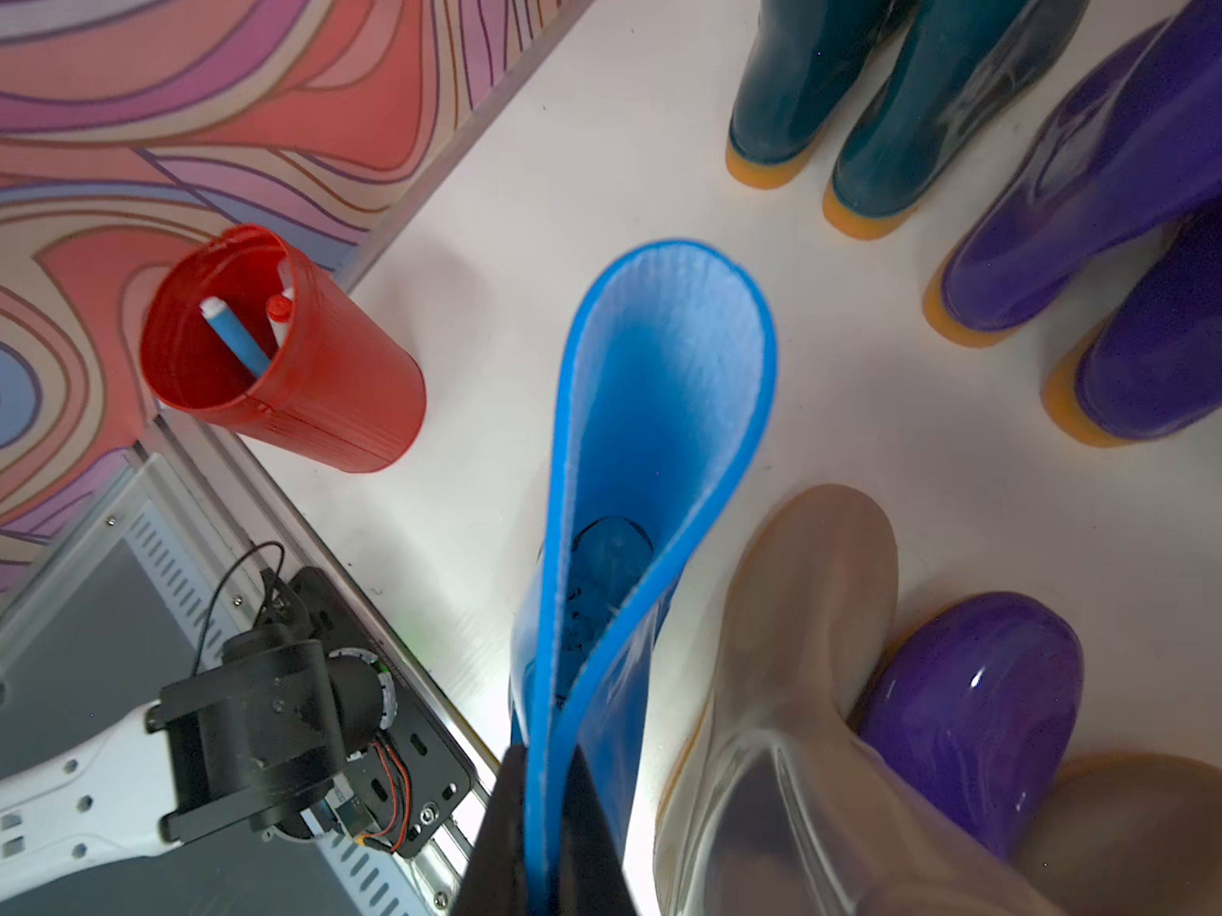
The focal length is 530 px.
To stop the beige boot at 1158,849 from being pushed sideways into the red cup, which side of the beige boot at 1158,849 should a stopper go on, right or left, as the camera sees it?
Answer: left
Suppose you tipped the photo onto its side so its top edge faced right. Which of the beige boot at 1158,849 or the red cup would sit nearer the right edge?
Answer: the red cup
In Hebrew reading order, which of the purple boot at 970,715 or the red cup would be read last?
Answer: the red cup
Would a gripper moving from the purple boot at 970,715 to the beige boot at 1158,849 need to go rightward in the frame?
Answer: yes
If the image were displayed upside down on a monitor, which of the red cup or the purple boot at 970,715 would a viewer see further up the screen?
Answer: the purple boot
